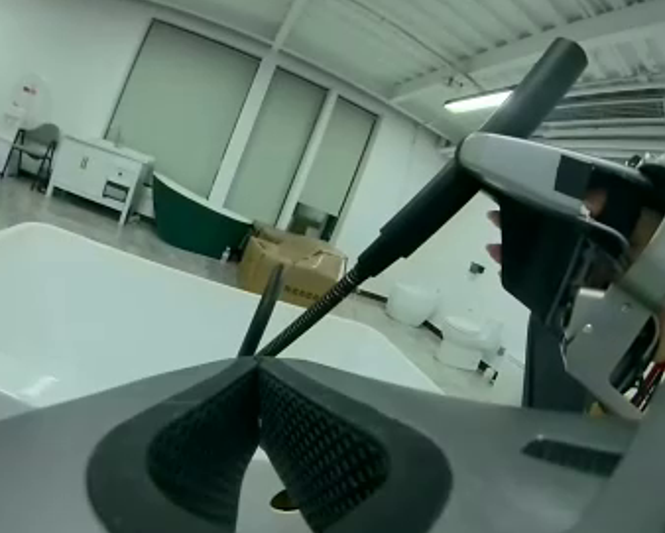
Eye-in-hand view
Along the camera's viewing axis, how much farther is the surface at (130, 319) than the tub near (22, 301)? Reply in plain English.
Estimated 0.28 m.
Which sits closer to the camera, the surface at (262, 315) or the surface at (99, 120), in this frame? Reply in plain English.
The surface at (262, 315) is nearer.
How far do you reckon the surface at (420, 174) is from the tub near (22, 301)? Reply in plain English.
Approximately 4.76 m.
The surface at (262, 315) from the surface at (99, 120), distance? Reply in plain English.
approx 3.94 m
How far back from the lens is the surface at (97, 152)? Reply in plain English.
It's roughly 2.33 m from the lens.
Tell me the distance between the surface at (22, 105) and the surface at (130, 319). Reply in plain English.
Just about 3.61 m.
which is nearer, the surface at (22, 105) or the surface at (420, 174)
Reply in plain English.
The surface at (22, 105) is nearer.
Give me the range from the camera to the surface at (404, 266). Reply in plain English.
4.75 m, roughly.
